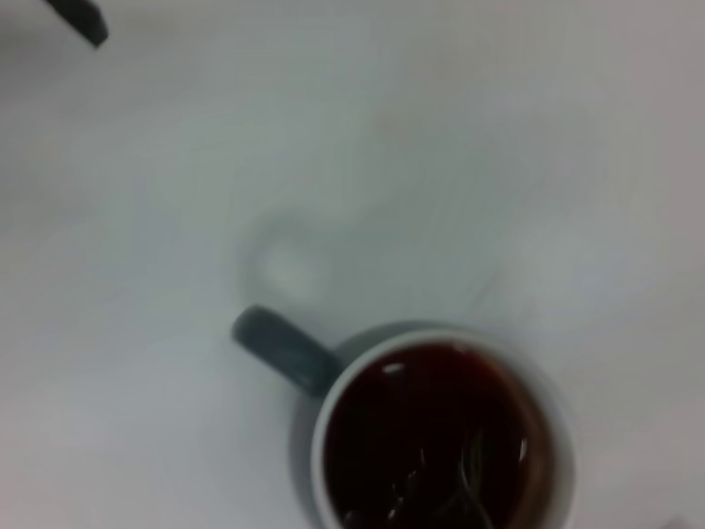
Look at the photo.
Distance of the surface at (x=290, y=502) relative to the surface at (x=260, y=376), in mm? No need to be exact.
49 mm
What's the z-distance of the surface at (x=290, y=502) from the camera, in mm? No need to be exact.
318 mm
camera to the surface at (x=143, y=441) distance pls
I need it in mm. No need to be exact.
318 mm
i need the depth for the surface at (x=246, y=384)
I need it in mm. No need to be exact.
324 mm
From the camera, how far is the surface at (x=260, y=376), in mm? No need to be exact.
325 mm
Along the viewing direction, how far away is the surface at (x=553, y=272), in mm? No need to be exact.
342 mm
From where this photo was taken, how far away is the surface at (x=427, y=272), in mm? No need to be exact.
338 mm
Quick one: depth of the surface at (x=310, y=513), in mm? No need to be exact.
317 mm
